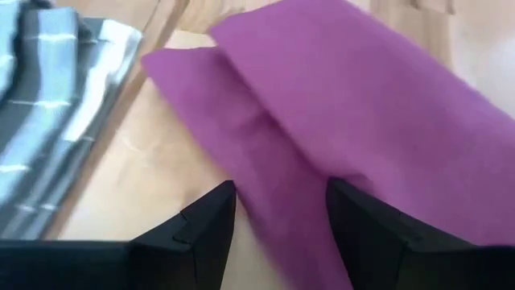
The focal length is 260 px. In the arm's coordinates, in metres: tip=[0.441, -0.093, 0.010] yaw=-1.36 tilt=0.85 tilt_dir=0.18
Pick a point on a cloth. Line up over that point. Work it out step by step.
Cloth: pixel (390, 127)
Where the gripper would land: (282, 197)
Gap right in the image ≈ 0.050 m
Gap up in the image ≈ 0.029 m
Image right, in the arm's axes = (cos(yaw), sin(yaw)) = (cos(-1.36), sin(-1.36)) = (0.209, -0.978)
Image up, in the arm's axes = (-sin(yaw), cos(yaw)) = (0.978, 0.209)
Move = gap right * image right + gap up * image up = 0.050 * (0.209, -0.978) + 0.029 * (0.978, 0.209) = (0.039, -0.043) m
Target = tip + move = (0.441, -0.093) + (0.039, -0.043) = (0.480, -0.136) m
Distance to move = sqrt(0.039^2 + (-0.043)^2) = 0.058 m
Lined up before moving (within 0.02 m)? 0.058 >= 0.02, so no
